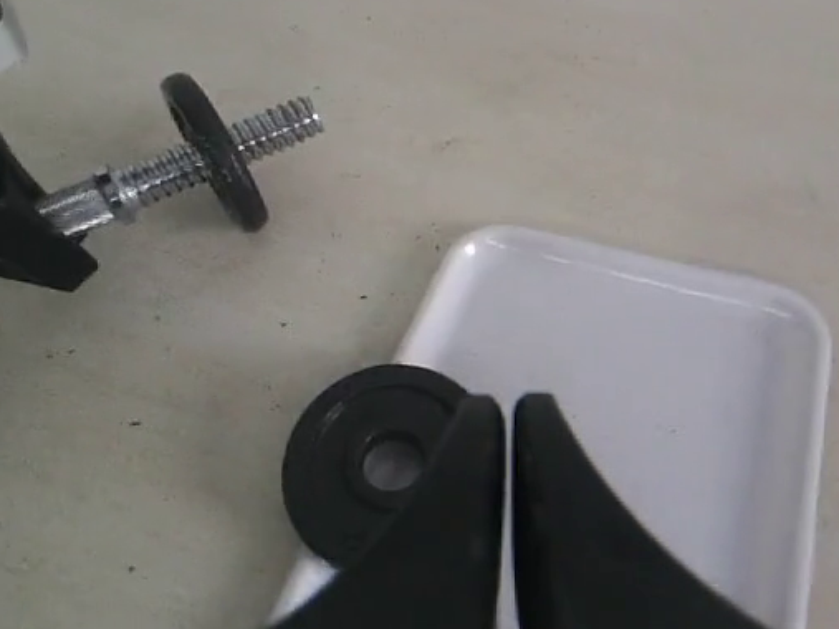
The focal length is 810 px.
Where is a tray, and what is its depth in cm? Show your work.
Position in the image: (654, 383)
Edges: (459, 245), (818, 482)
Span in pixels = √((818 − 459)² + (482 − 245)²) = 430 px
Actual span ≈ 21.2 cm
Depth = focal length × actual span ÷ span in pixels = 810 × 21.2 ÷ 430 = 39.9 cm
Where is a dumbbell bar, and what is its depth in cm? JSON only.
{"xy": [283, 128], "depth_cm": 42.9}
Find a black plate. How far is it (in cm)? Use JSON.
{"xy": [331, 475], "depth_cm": 34.4}
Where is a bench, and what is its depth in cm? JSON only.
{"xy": [735, 85], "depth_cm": 54.1}
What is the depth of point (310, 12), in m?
0.62
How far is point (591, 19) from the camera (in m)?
0.60
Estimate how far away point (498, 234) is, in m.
0.45
